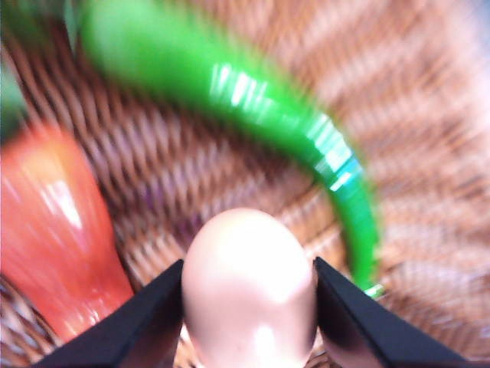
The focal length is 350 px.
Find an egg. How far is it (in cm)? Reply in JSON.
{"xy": [249, 284], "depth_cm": 8.8}
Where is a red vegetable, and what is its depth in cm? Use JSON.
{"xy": [60, 258], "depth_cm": 11.5}
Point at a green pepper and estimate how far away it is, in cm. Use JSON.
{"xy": [157, 47], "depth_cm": 11.2}
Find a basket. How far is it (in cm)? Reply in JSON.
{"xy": [387, 63], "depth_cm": 13.0}
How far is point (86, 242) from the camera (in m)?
0.118
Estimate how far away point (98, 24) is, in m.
0.109
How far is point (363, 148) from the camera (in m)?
0.147
